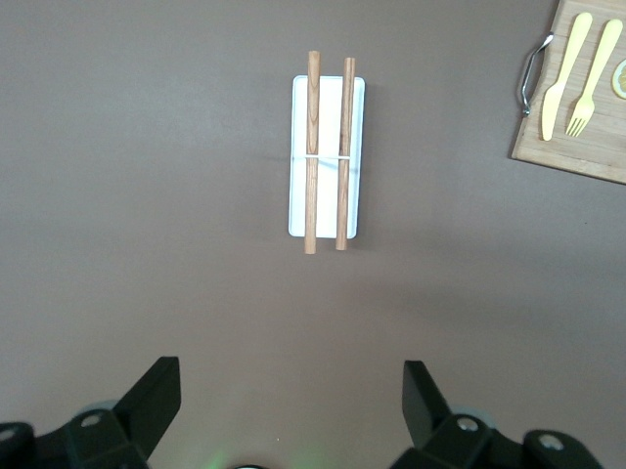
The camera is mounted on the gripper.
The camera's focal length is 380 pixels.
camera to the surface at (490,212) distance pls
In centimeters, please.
58.7 cm.

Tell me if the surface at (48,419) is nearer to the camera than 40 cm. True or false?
false

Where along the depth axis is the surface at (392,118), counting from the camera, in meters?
0.568 m.

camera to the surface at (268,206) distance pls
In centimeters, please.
59.6 cm, roughly.

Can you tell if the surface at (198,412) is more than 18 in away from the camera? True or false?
true

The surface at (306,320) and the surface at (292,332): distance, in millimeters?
I'd say 31 mm.

